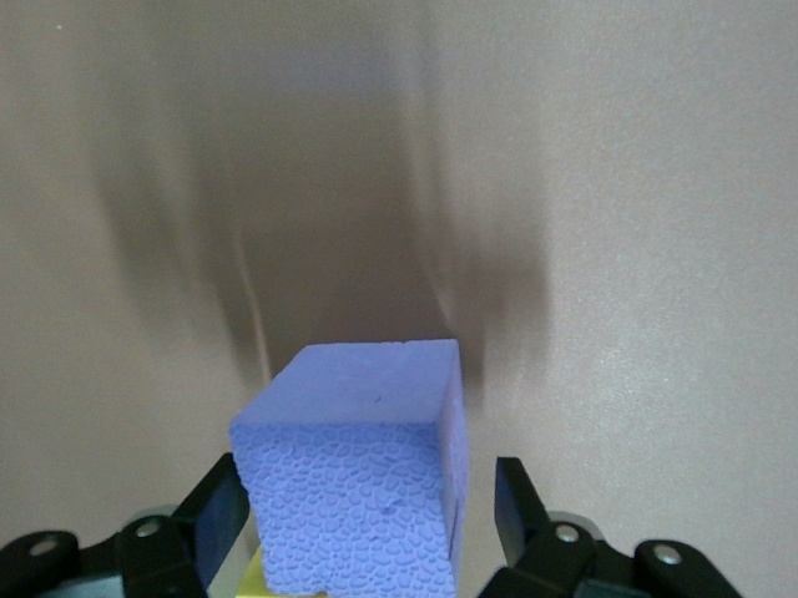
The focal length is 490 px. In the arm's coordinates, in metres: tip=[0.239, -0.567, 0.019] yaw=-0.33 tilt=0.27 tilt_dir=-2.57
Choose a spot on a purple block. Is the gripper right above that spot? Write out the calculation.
Purple block: at (363, 500)
Spot straight below the gripper: (372, 486)
Offset right in the image ~ 0.006 m
Offset up in the image ~ 0.023 m (measured in the arm's xy plane; from this camera angle, the point appears below the landing spot)
Image right, in the arm's axes = (cos(yaw), sin(yaw)) = (cos(-0.33), sin(-0.33)) = (0.946, -0.324)
Image up, in the arm's axes = (-sin(yaw), cos(yaw)) = (0.324, 0.946)
Move = offset right * image right + offset up * image up = 0.006 * (0.946, -0.324) + 0.023 * (0.324, 0.946) = (0.013, 0.020) m
Goal = tip + move = (0.239, -0.567) + (0.013, 0.020) = (0.252, -0.547) m
Distance to move = sqrt(0.013**2 + 0.020**2) = 0.024 m
Lined up (within 0.02 m)? 0.024 >= 0.02, so no
